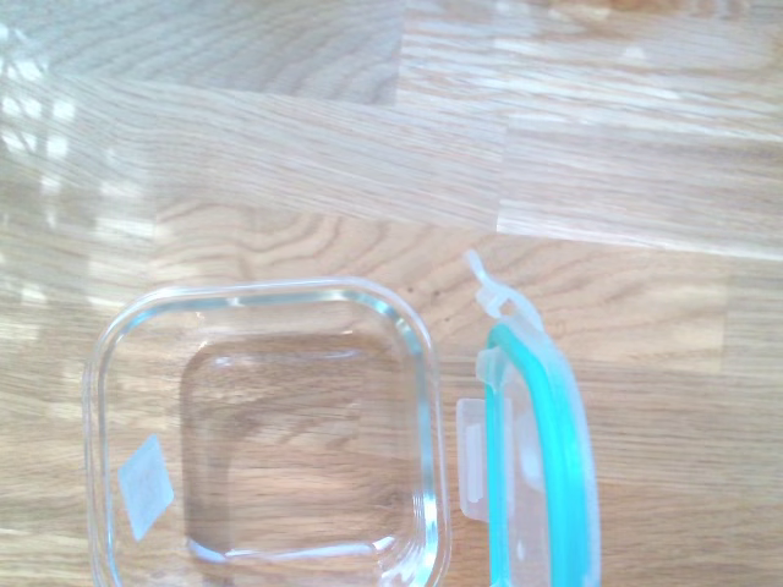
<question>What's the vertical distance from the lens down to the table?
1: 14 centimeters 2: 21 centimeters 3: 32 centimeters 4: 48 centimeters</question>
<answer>3</answer>
